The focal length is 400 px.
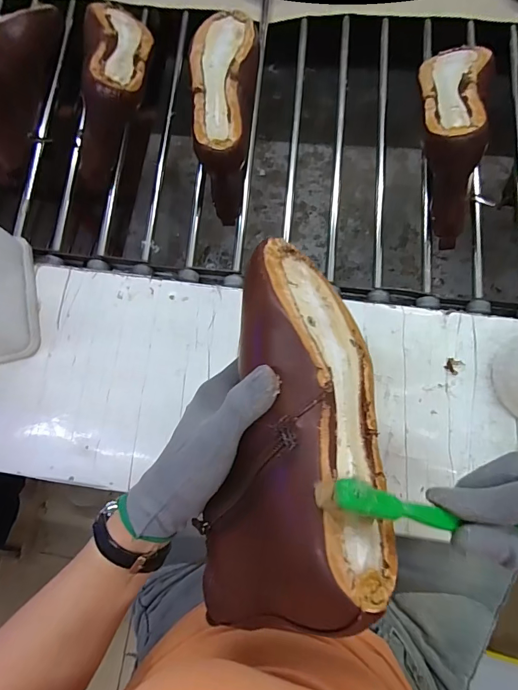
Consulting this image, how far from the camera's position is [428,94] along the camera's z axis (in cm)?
45.9

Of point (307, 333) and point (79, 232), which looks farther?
point (79, 232)

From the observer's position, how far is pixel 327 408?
9.13 inches

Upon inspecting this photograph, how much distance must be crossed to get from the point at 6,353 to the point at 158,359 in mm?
158

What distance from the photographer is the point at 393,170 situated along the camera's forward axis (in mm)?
708

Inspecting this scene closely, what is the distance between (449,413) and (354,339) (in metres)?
0.203

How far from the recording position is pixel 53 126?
58.2 centimetres

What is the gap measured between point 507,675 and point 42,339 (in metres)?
1.593

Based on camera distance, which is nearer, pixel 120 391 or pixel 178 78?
pixel 120 391

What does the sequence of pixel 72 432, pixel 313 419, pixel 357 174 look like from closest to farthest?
1. pixel 313 419
2. pixel 72 432
3. pixel 357 174

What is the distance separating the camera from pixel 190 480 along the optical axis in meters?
0.245

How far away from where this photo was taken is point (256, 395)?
0.230 m

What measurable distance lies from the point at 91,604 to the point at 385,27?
0.754 meters

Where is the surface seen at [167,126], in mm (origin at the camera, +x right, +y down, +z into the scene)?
(-129, -306, 561)

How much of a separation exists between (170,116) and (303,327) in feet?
1.527

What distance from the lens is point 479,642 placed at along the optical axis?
1.435 feet

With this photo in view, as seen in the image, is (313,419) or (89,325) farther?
(89,325)

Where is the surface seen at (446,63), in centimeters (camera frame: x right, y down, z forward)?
(22.7, -34.0, 48.5)

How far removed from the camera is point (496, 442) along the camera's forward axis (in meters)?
0.411

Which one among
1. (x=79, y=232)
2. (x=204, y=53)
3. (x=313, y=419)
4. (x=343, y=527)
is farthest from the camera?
(x=79, y=232)

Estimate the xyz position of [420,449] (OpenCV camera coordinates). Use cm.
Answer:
(16.4, 10.6, 40.8)

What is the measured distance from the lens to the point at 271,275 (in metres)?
0.265

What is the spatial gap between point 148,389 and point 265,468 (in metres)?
0.239
